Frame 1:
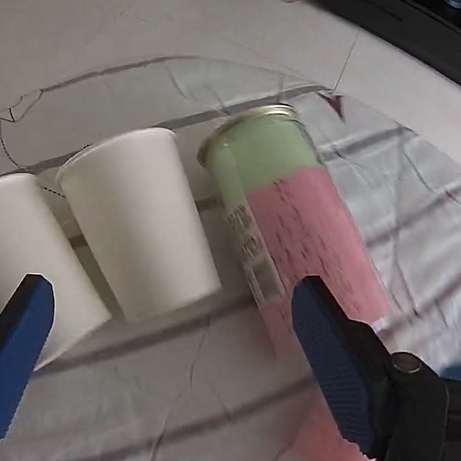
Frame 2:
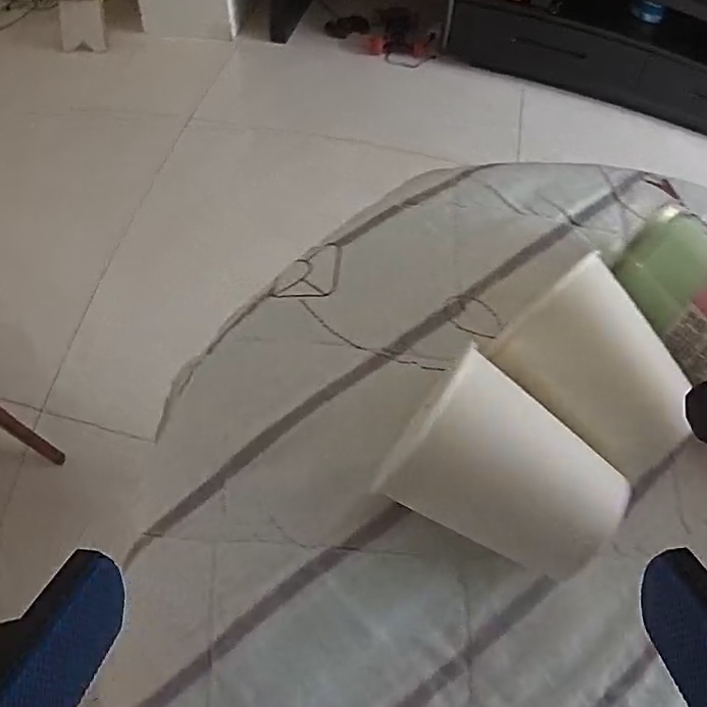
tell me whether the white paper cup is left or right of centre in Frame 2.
right
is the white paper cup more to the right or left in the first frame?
left
